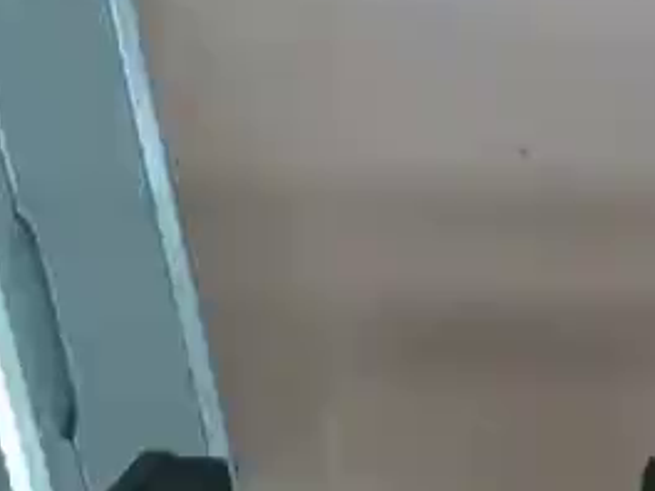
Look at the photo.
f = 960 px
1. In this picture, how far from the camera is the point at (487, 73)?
565 mm
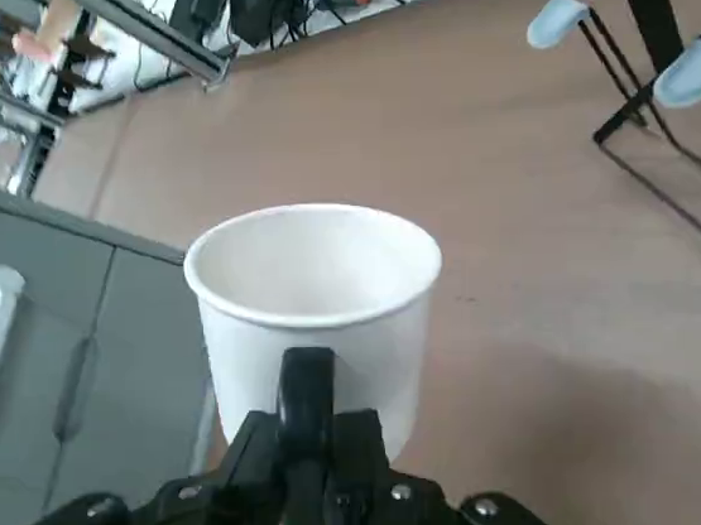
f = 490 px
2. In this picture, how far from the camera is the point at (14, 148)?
2450 mm
